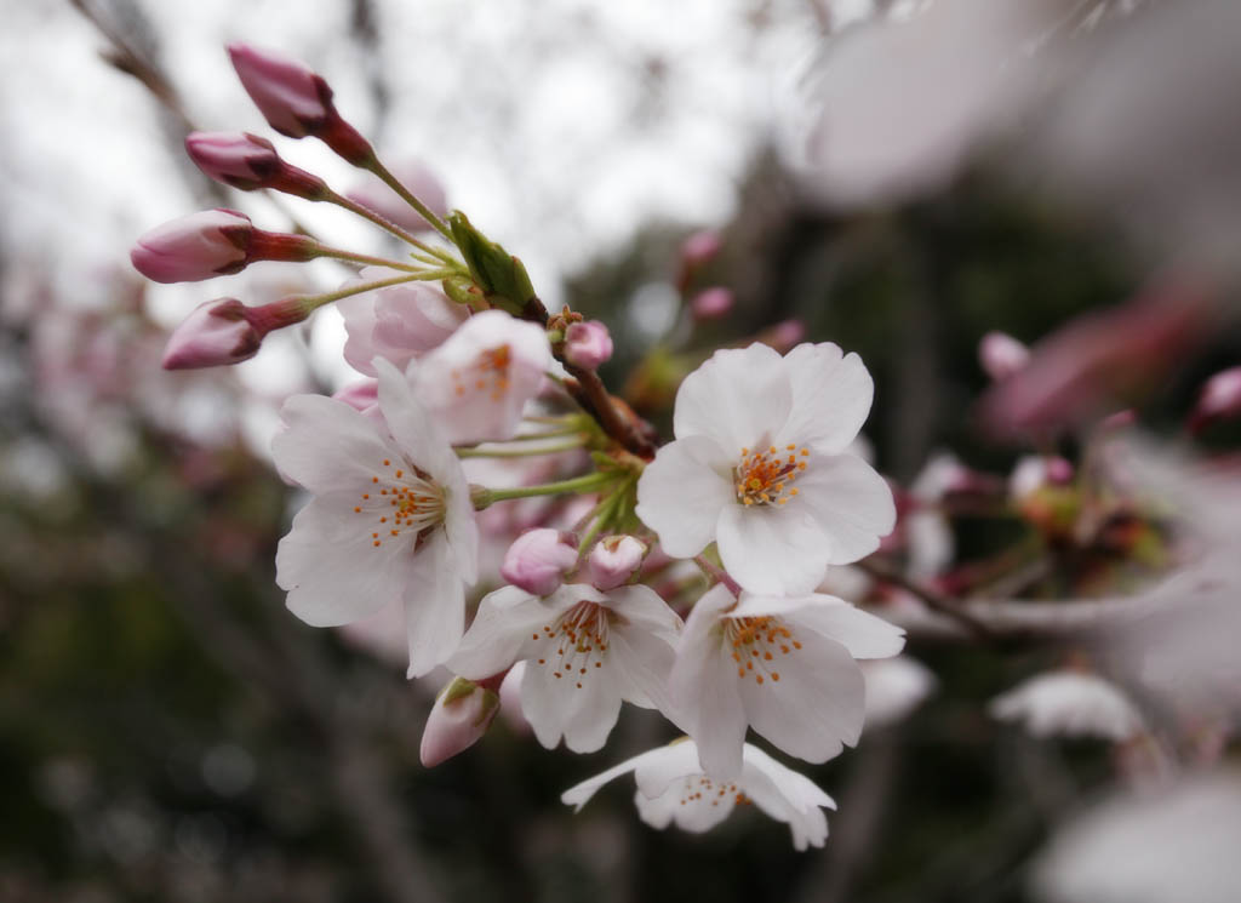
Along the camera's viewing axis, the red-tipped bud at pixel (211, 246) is 13.9 cm out.
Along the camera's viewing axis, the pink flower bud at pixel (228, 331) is 13.9 cm out.
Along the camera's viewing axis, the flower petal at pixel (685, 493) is 13.6 cm out.
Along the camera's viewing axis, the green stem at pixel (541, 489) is 14.3 cm out.
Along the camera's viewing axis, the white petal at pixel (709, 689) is 13.6 cm out.
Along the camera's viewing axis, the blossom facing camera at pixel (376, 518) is 14.8 cm out.
